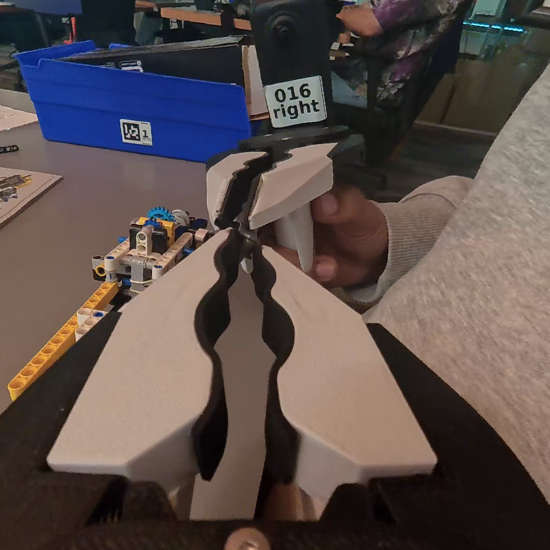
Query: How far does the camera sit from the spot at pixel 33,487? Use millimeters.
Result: 58 mm
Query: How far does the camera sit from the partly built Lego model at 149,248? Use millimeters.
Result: 259 mm
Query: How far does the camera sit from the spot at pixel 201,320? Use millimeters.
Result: 95 mm
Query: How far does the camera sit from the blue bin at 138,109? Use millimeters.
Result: 491 mm
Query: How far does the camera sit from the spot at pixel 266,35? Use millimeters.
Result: 247 mm
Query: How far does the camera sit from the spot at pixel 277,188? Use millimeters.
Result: 164 mm
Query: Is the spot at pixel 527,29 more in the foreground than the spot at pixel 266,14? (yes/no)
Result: no
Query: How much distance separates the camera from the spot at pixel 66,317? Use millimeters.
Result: 264 mm
